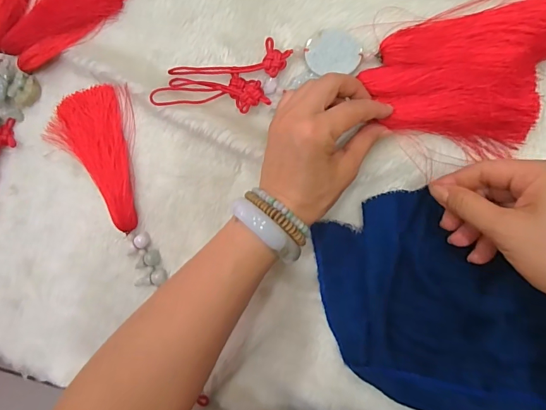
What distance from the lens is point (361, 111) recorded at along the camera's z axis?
0.995ft

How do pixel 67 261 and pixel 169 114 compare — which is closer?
pixel 169 114

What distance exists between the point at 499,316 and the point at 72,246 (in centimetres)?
40.6

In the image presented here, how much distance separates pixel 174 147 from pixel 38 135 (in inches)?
6.26

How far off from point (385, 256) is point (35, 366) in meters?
0.40

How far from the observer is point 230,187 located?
15.11 inches

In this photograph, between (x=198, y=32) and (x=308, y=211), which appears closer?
(x=308, y=211)

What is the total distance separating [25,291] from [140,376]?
26.0cm

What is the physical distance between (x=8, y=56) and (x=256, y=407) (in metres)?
0.45

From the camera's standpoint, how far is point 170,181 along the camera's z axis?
394mm

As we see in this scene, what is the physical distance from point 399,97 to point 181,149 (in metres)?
0.21

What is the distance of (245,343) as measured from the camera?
1.289 ft

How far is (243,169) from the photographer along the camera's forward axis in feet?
1.26

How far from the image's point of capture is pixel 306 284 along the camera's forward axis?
0.38 meters

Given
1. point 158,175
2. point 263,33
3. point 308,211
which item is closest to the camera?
point 308,211

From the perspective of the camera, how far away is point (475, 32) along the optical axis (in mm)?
321

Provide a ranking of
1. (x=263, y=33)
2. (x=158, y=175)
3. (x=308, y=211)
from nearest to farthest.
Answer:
(x=308, y=211), (x=263, y=33), (x=158, y=175)

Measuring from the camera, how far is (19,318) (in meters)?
0.45

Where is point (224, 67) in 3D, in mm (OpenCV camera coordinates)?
(-47, -133, 364)

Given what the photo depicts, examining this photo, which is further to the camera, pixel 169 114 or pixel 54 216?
pixel 54 216

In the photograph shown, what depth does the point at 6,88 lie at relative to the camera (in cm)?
39.3

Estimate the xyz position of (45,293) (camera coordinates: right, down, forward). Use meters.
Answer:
(-0.252, 0.097, 0.436)

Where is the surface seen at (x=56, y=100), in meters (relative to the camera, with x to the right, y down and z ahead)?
(-0.235, -0.113, 0.400)
